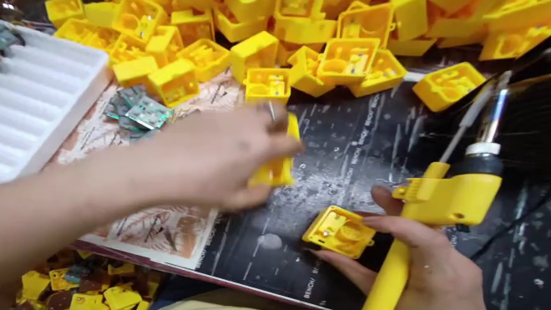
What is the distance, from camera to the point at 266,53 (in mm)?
325

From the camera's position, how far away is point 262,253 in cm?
22.8

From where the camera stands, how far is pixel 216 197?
154mm

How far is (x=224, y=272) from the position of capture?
21.3 centimetres

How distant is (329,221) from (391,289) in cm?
7.7

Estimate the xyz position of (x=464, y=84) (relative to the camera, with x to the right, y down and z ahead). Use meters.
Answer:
(0.170, -0.078, 0.331)

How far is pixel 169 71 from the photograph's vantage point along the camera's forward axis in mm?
280

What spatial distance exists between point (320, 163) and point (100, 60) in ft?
0.920

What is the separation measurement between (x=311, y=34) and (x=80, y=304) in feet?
1.765

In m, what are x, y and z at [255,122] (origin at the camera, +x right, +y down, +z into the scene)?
(-0.013, -0.025, 0.177)

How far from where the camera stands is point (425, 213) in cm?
18.1

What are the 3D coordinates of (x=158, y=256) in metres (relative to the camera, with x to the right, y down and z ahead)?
(-0.107, 0.123, 0.212)

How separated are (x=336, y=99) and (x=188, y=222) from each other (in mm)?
231

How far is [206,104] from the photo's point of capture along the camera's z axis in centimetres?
31.6

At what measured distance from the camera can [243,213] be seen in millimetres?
250

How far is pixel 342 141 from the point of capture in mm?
306

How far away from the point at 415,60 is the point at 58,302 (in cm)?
63.4
